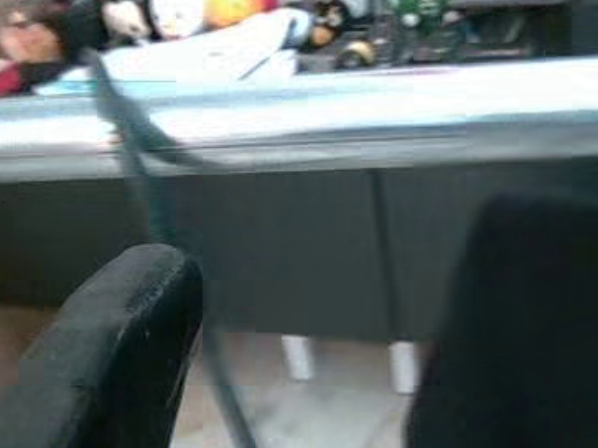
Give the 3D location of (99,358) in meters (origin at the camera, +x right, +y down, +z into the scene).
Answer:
(-0.020, 0.014, 0.068)

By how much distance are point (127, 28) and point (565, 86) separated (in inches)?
42.18

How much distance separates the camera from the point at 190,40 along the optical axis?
1.02 meters

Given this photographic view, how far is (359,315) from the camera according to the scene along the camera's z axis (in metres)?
0.91

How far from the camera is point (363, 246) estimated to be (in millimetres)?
842

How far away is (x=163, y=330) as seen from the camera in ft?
0.28

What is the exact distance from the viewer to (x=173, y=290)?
3.50 inches

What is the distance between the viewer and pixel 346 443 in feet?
3.42

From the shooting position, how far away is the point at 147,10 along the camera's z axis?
3.666 ft

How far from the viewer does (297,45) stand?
98.3cm

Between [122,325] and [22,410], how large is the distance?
1.4cm

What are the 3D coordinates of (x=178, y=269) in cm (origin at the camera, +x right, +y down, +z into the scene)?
(-1.6, 0.6, 9.3)

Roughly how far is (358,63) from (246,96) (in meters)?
0.65

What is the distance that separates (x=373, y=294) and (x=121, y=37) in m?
0.60

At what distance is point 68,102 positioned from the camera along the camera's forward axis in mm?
178

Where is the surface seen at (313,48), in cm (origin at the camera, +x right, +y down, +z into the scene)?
(2.4, -25.3, 97.9)
